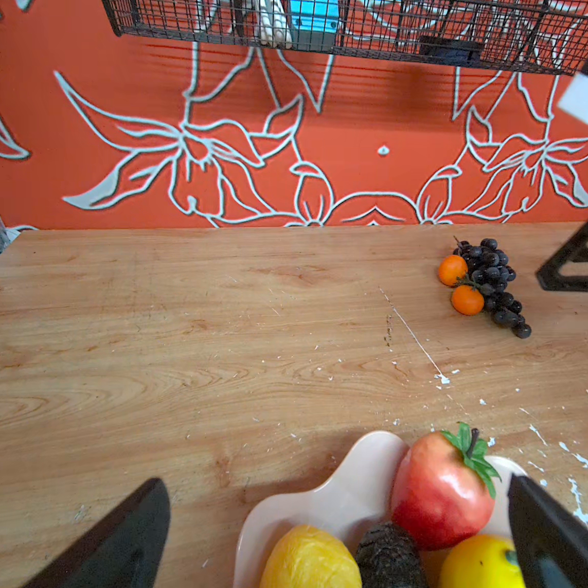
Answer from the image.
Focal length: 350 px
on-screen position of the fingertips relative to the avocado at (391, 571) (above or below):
Above
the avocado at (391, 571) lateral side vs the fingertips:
Right
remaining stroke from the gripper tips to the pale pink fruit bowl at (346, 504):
9.6 cm
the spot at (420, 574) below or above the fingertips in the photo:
Below
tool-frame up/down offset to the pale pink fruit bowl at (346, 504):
Down 14.6 cm
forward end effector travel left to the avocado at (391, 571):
4.9 cm
